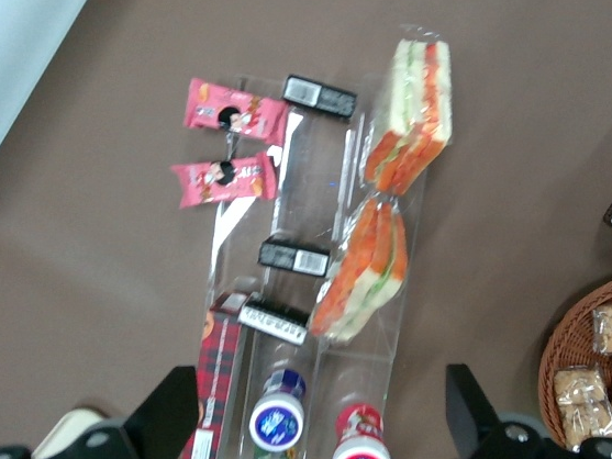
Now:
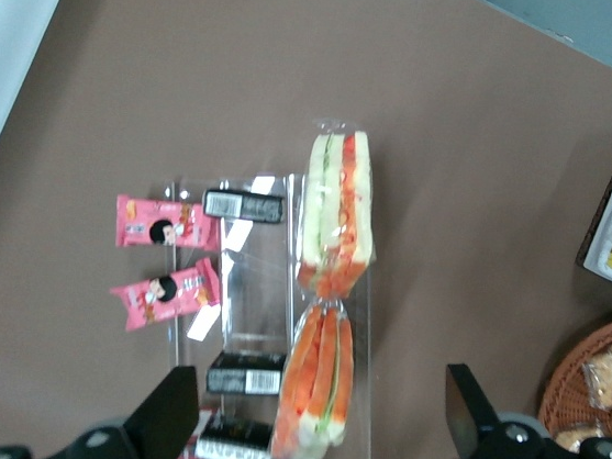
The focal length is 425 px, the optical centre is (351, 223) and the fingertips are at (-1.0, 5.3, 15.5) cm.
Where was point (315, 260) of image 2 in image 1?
[401, 131]
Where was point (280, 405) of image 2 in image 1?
[332, 274]
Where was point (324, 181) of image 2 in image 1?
[410, 73]
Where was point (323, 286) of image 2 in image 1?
[386, 176]
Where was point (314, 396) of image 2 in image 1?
[375, 259]
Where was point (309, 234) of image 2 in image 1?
[396, 111]
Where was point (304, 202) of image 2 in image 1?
[387, 91]
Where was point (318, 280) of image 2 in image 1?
[388, 163]
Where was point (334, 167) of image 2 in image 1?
[418, 64]
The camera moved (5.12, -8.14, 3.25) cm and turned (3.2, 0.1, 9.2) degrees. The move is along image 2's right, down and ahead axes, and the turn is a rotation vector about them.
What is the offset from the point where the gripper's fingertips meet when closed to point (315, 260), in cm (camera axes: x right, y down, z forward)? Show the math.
Match in image 1: (401, 131)
Lens distortion: small
With the camera's turn undone = (401, 131) rotated by (-3.2, -0.1, -9.2) degrees = (386, 149)
Disparity in y = 149 - 260 = -111 px
Pixels from centre = 149 - 223 = -74 px
Depth = (focal length * move down - pixels from centre * move ahead) / disparity = (425 * (-8.14) - (-74) * 3.25) / (-111) = (-3459.5 - (-240.5)) / (-111) = -3219 / (-111) = 29.0 cm
Right of the camera = (x - centre x) * depth / focal length = (315 - 351) * 29.0 / 425 = -2.5 cm
Down from the camera = (y - centre y) * depth / focal length = (260 - 223) * 29.0 / 425 = 2.5 cm
From the fingertips = (right, down, depth) - fingertips = (-2.5, 2.5, 29.0) - (-1.0, 5.3, 15.5) = (-1.5, -2.8, 13.5) cm
Would closing now pinch that exact spot? no
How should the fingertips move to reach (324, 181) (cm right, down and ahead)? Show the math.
Match in image 1: (410, 73)
Lens distortion: small
With the camera's turn undone = (410, 73) rotated by (-3.2, -0.1, -9.2) degrees = (386, 92)
Disparity in y = 92 - 181 = -89 px
Pixels from centre = 92 - 223 = -131 px
Depth = (focal length * move down - pixels from centre * move ahead) / disparity = (425 * (-8.14) - (-131) * 3.25) / (-89) = (-3459.5 - (-425.75)) / (-89) = -3033.75 / (-89) = 34.1 cm
Right of the camera = (x - centre x) * depth / focal length = (324 - 351) * 34.1 / 425 = -2.2 cm
Down from the camera = (y - centre y) * depth / focal length = (181 - 223) * 34.1 / 425 = -3.4 cm
From the fingertips = (right, down, depth) - fingertips = (-2.2, -3.4, 34.1) - (-1.0, 5.3, 15.5) = (-1.2, -8.7, 18.6) cm
Would closing now pinch that exact spot? no
